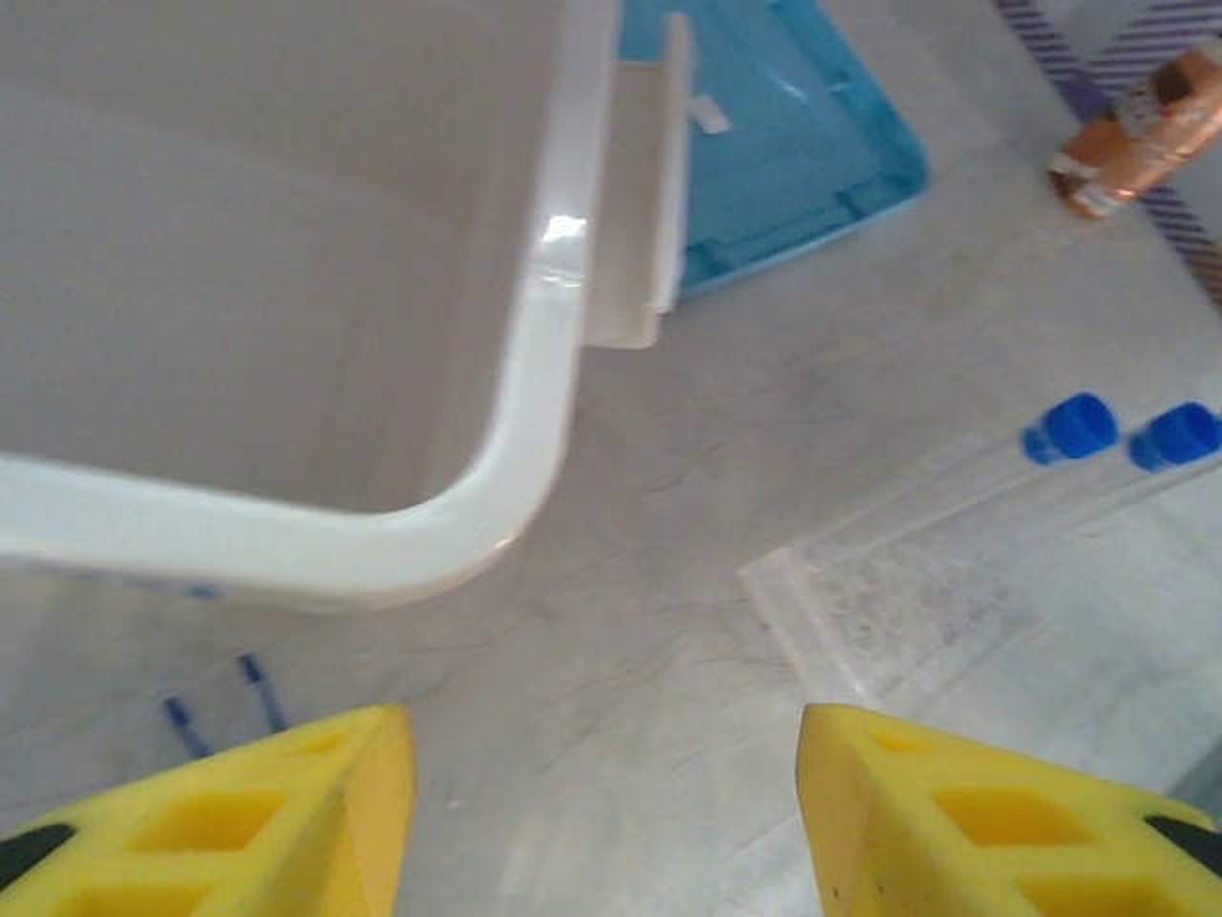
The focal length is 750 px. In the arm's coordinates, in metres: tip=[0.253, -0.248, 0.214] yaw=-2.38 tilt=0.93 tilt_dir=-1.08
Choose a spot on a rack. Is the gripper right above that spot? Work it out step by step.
Rack: at (898, 595)
Going straight down, the gripper lands at: (419, 785)
Error right in the image ≈ 0.211 m
Error up in the image ≈ 0.081 m
Image right, in the arm's axes = (cos(yaw), sin(yaw)) = (cos(-2.38), sin(-2.38)) = (-0.724, -0.690)
Image up, in the arm's axes = (-sin(yaw), cos(yaw)) = (0.690, -0.724)
Move = error right × image right + error up × image up = 0.211 × (-0.724, -0.690) + 0.081 × (0.690, -0.724) = (-0.097, -0.204) m
Target = tip + move = (0.253, -0.248) + (-0.097, -0.204) = (0.156, -0.452) m
Distance to move = √((-0.097)² + (-0.204)²) = 0.226 m
Lined up (within 0.02 m)? 0.226 ≥ 0.02, so no
